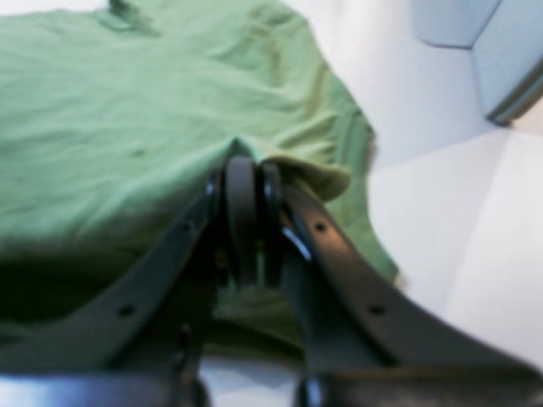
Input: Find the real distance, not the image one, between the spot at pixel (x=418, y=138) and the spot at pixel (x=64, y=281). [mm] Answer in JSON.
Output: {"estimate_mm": 315}
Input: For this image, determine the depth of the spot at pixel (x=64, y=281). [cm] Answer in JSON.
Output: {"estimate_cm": 20.1}
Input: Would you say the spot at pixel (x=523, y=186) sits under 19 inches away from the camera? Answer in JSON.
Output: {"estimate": true}
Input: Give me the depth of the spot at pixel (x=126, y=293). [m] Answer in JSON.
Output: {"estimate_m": 0.061}
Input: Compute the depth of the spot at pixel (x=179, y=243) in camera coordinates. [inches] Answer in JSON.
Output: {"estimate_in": 3.0}
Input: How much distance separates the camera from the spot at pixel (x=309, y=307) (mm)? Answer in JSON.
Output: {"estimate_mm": 78}
